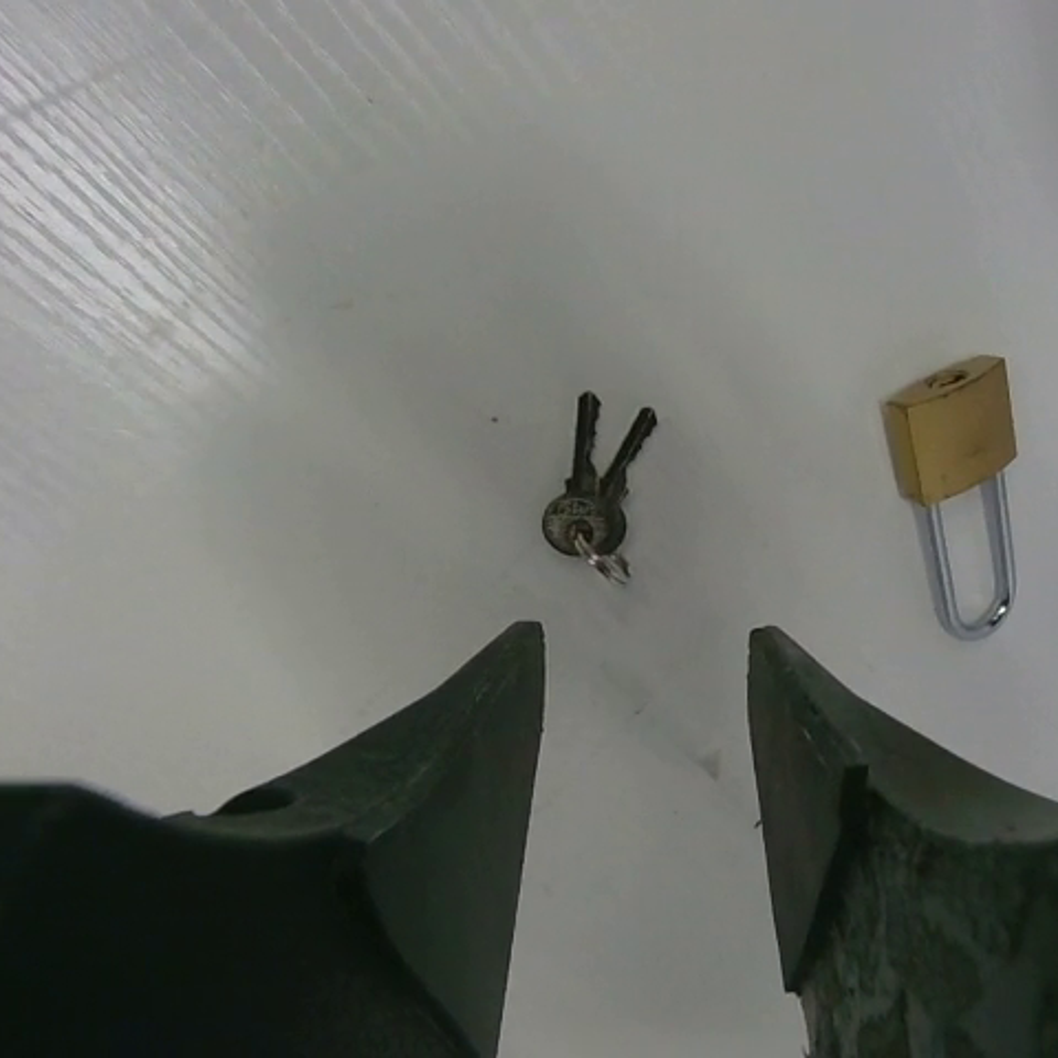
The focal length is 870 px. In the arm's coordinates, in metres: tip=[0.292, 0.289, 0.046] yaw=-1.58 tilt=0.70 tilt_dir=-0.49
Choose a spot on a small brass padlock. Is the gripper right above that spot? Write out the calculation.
Small brass padlock: pixel (951, 428)
Spot straight below the gripper: (576, 578)
Offset right in the picture ≈ 0.085 m
Offset up in the picture ≈ 0.030 m
Picture right, in the arm's axes = (cos(yaw), sin(yaw)) = (cos(-1.58), sin(-1.58)) = (-0.009, -1.000)
Picture up, in the arm's axes = (-sin(yaw), cos(yaw)) = (1.000, -0.009)
Move = offset right · picture right + offset up · picture up = 0.085 · (-0.009, -1.000) + 0.030 · (1.000, -0.009) = (0.029, -0.085) m
Target = tip + move = (0.292, 0.289) + (0.029, -0.085) = (0.321, 0.204) m
Distance to move = √(0.029² + (-0.085)²) = 0.090 m
Lined up (within 0.02 m)? 0.090 ≥ 0.02, so no
